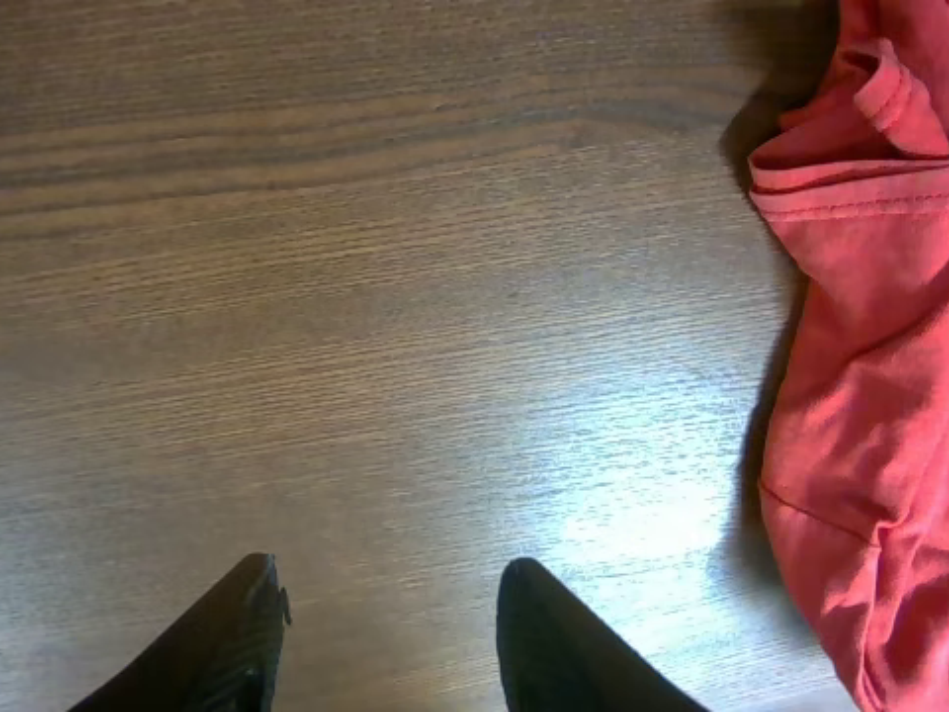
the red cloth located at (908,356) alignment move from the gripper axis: Right: 0.194 meters / down: 0.028 meters.
